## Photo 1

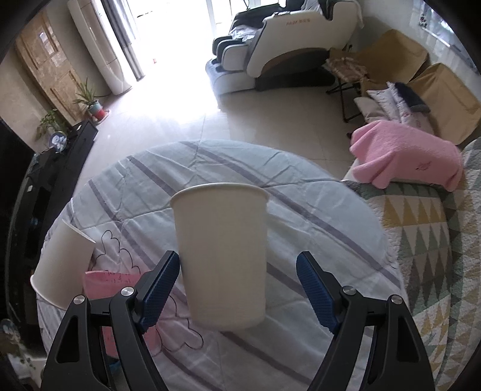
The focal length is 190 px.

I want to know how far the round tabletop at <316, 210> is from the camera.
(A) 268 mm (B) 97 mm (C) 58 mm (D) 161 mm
(D) 161 mm
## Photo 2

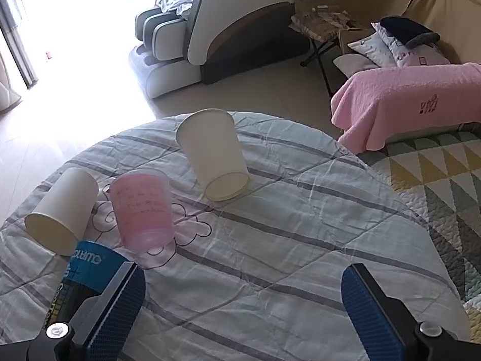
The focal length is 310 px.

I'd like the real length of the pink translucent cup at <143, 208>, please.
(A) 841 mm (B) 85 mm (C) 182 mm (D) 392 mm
(B) 85 mm
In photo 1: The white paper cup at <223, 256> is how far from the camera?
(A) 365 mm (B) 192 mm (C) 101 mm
(C) 101 mm
